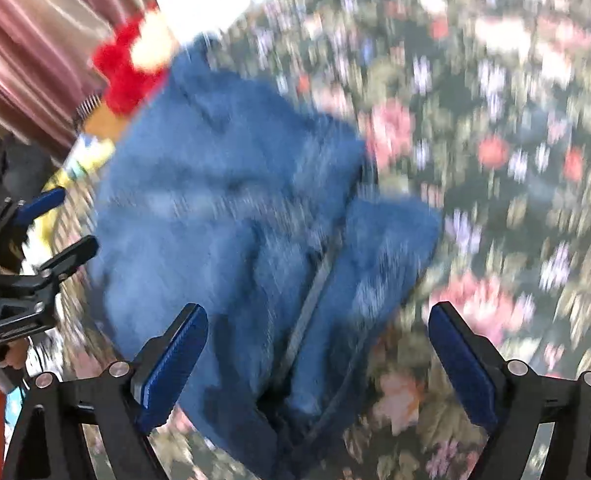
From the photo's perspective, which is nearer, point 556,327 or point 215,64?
point 556,327

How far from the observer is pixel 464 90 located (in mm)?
166

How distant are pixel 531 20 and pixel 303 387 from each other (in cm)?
33.1

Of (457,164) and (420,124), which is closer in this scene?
(457,164)

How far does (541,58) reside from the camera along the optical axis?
5.13 inches

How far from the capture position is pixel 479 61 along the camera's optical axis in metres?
0.16

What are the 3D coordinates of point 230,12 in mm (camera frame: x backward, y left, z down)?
(-385, 116, -374)

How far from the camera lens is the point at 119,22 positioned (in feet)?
3.61

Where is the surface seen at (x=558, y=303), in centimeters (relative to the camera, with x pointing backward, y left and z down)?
(-10.9, -13.5, 3.6)

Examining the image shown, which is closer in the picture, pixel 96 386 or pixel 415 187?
pixel 96 386

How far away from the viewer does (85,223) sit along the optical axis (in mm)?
271

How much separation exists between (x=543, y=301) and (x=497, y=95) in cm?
13.7

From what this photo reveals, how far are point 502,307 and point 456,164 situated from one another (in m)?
0.09

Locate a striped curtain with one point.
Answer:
(11, 13)

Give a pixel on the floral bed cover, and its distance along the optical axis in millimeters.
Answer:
(535, 126), 135 millimeters

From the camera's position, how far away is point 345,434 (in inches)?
5.38

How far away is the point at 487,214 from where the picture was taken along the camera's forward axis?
140 mm

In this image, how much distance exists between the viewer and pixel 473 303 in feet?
0.46

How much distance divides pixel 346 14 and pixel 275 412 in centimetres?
35.7
